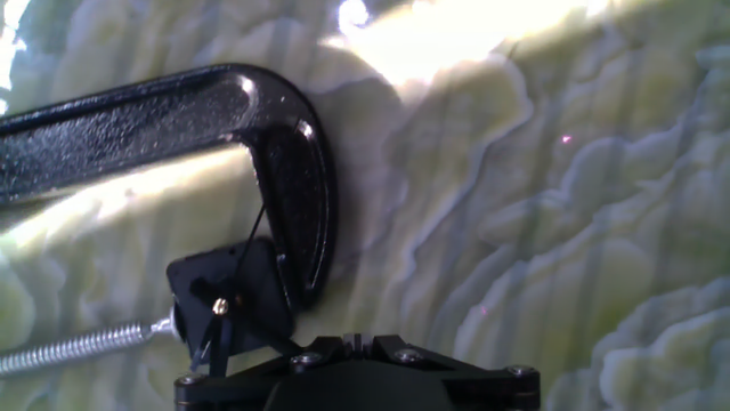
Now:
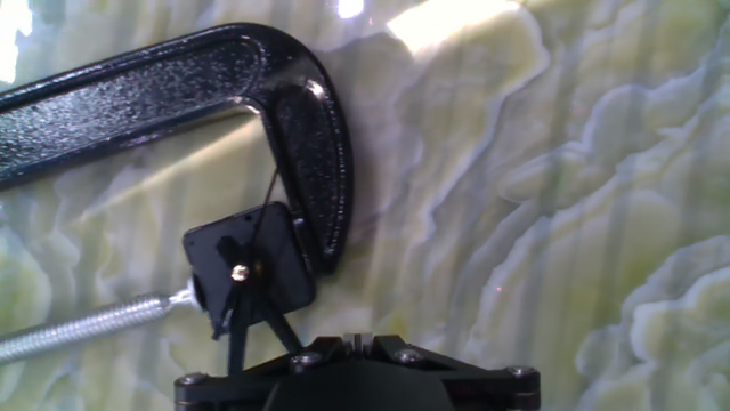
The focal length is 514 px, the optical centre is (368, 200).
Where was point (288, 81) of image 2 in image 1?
[279, 121]
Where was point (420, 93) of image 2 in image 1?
[406, 136]
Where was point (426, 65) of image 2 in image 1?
[413, 111]
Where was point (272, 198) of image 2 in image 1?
[257, 233]
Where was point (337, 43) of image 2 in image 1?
[328, 87]
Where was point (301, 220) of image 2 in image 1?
[284, 256]
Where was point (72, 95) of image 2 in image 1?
[68, 124]
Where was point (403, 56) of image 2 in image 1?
[392, 101]
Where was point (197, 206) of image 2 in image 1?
[184, 236]
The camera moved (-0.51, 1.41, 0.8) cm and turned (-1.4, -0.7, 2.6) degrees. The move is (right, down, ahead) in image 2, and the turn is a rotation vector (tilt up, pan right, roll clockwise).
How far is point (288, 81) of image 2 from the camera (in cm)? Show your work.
Match in image 1: (279, 121)
Lens distortion: small
Corrected for the turn = (279, 121) rotated by (1.4, 0.7, -2.6) degrees = (281, 112)
Parallax in y = 112 - 81 = 31 px
Pixels from centre = 112 - 200 = -88 px
Depth = (focal length * move down - pixels from centre * move ahead) / parallax = (514 * 1.41 - (-88) * 0.8) / 31 = (724.74 - (-70.4)) / 31 = 795.14 / 31 = 25.6 cm
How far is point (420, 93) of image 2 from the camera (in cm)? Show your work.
Match in image 1: (406, 136)
Lens distortion: small
Corrected for the turn = (406, 136) rotated by (1.4, 0.7, -2.6) degrees = (409, 121)
Parallax in y = 121 - 93 = 28 px
Pixels from centre = 121 - 200 = -79 px
Depth = (focal length * move down - pixels from centre * move ahead) / parallax = (514 * 1.41 - (-79) * 0.8) / 28 = (724.74 - (-63.2)) / 28 = 787.94 / 28 = 28.1 cm
